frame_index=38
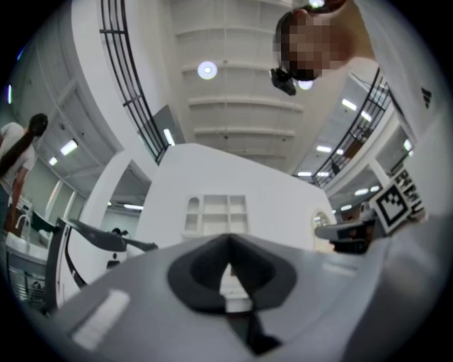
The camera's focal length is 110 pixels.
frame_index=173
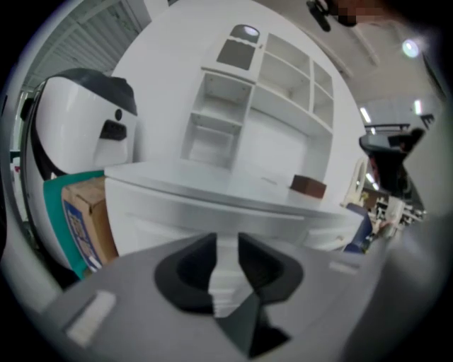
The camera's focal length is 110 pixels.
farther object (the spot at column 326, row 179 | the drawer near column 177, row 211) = The spot at column 326, row 179
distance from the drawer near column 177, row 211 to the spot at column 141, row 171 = 0.1 m
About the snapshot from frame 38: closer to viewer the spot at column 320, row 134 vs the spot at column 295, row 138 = The spot at column 320, row 134
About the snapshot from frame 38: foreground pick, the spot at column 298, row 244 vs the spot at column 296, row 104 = The spot at column 298, row 244
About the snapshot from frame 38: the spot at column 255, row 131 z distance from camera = 5.0 m
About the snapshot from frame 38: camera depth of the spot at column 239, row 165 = 2.4 m
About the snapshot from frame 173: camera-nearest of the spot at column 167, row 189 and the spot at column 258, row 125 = The spot at column 167, row 189
